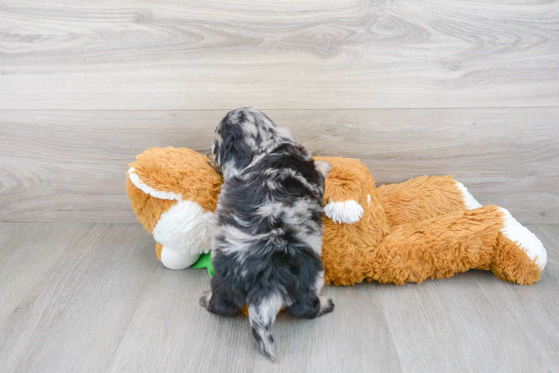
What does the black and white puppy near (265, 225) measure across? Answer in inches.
5.2in or so.

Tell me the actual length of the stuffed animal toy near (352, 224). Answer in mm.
Roughly 586mm.

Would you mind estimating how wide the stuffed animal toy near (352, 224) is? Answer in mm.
That'd be about 174mm.

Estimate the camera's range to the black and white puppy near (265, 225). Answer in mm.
563mm, roughly.

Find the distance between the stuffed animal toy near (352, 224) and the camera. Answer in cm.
It's roughly 66.0cm from the lens.

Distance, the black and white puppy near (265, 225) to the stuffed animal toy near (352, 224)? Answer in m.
That's roughly 0.153m.

